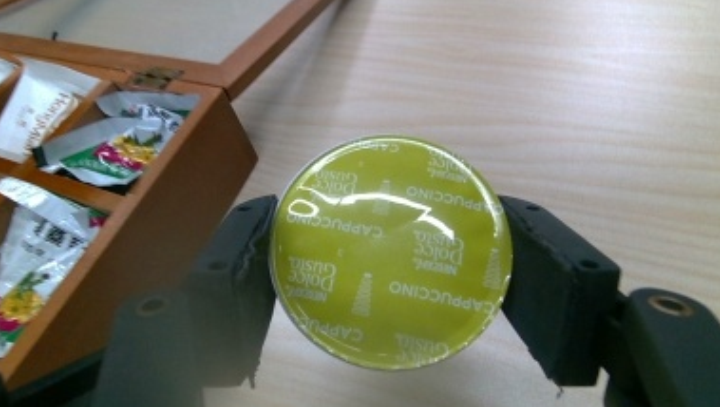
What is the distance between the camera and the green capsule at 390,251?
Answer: 8.6 cm
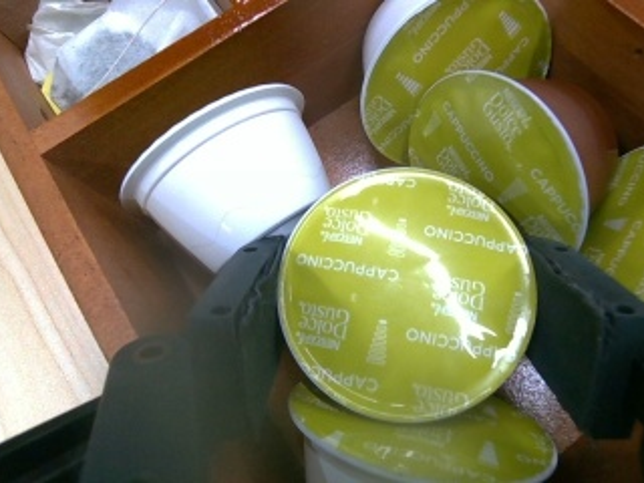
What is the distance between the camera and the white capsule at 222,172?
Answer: 9.8 cm
